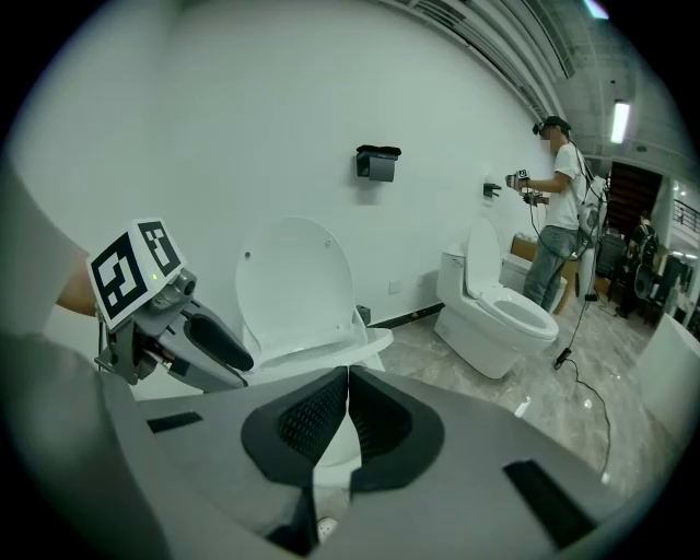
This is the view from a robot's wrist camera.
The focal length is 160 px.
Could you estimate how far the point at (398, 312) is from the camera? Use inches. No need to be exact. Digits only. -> 45
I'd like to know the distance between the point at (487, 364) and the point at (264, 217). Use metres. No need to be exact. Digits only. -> 1.37
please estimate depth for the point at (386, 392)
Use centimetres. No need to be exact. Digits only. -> 7
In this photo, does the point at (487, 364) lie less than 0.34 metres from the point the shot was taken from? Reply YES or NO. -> NO
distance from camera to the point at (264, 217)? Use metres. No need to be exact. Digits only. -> 0.66
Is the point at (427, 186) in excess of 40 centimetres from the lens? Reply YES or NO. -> YES
